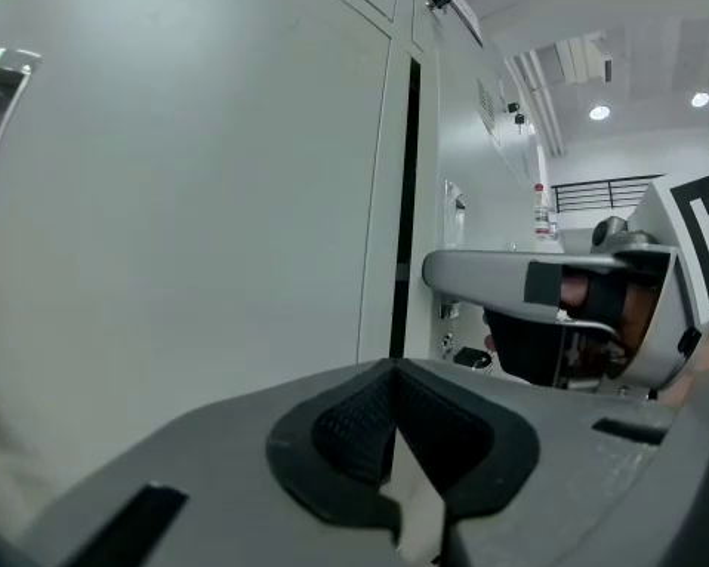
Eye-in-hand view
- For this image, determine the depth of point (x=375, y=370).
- I'd say 101 millimetres.
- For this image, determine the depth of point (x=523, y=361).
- I'd say 123 millimetres.
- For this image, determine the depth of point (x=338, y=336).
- I'd say 136 millimetres.
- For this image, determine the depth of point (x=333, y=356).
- I'd say 135 millimetres.
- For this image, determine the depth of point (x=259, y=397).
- I'd say 81 millimetres.
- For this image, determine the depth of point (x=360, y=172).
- I'd say 134 millimetres.
